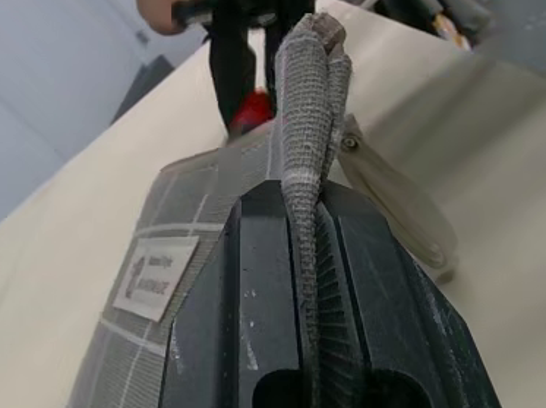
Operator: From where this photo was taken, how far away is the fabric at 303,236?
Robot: It's about 3.3 inches away.
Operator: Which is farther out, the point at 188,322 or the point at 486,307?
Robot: The point at 486,307 is the farther one.
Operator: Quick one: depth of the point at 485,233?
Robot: Somewhere near 7.7 inches.
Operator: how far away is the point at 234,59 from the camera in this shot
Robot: Approximately 10.6 inches.
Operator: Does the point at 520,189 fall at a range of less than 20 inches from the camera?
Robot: yes
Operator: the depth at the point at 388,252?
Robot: About 2.9 inches from the camera.
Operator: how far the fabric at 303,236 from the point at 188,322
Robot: Close to 0.9 inches.
